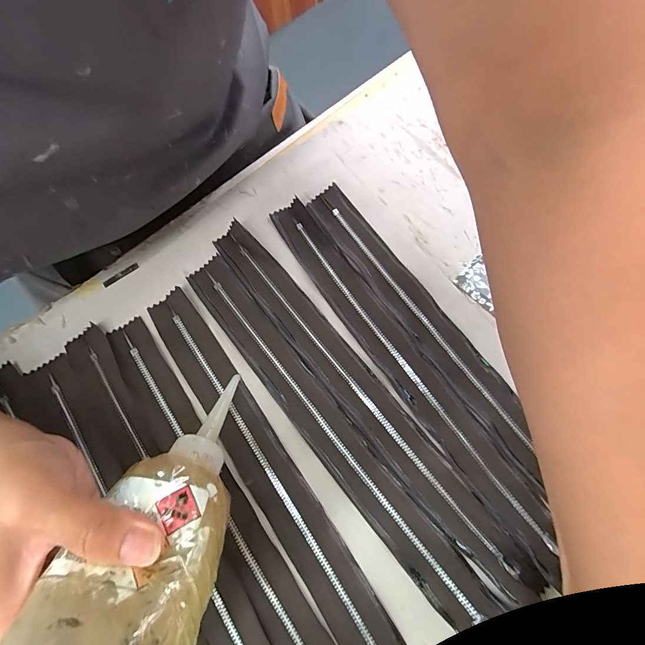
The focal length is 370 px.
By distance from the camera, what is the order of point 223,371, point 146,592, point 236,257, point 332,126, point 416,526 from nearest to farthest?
point 146,592 → point 416,526 → point 223,371 → point 236,257 → point 332,126

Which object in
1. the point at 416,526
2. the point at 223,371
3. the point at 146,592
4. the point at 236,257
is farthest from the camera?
the point at 236,257

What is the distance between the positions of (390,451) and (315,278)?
13.6cm

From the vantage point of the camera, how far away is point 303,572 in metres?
0.223

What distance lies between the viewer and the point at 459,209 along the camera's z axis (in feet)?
0.990

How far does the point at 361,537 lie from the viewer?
0.753 feet

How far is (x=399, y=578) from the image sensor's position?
0.726 feet

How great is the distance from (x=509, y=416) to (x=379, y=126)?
26.2 centimetres

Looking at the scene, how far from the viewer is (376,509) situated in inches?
9.20

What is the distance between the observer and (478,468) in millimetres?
240

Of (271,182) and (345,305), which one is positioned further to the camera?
(271,182)

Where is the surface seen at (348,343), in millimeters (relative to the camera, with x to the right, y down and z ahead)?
(19, 16, 269)

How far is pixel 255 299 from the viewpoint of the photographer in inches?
11.02

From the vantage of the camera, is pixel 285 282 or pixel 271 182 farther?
pixel 271 182

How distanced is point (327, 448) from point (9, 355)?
23.9cm

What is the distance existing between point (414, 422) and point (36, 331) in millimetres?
284

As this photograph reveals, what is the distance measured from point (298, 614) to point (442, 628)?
0.275ft

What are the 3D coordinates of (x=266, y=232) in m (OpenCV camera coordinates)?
(-0.046, -0.073, 0.298)

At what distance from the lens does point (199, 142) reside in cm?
27.3

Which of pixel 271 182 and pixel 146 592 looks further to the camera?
pixel 271 182

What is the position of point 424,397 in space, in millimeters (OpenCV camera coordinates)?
(71, 52, 256)

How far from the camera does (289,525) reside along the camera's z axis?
0.761 feet

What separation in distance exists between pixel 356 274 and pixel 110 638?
0.778 ft
